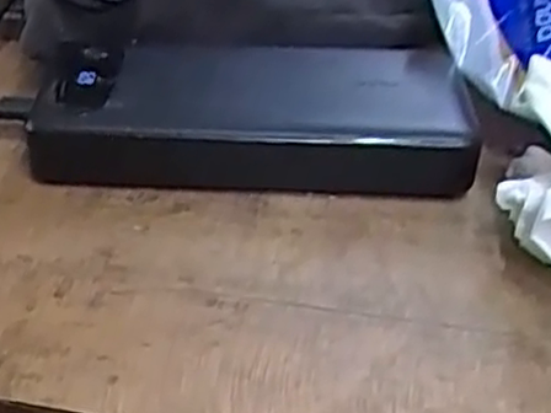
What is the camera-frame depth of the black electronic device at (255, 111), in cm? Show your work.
Edge pixels: (29, 117), (477, 123)
Real span parallel to the image plane ≈ 16.3 cm
Span in pixels = √((477 − 29)² + (123 − 117)²) = 448 px
Focal length ≈ 890 px
Depth = focal length × real span / span in pixels = 890 × 16.3 / 448 = 32.4 cm
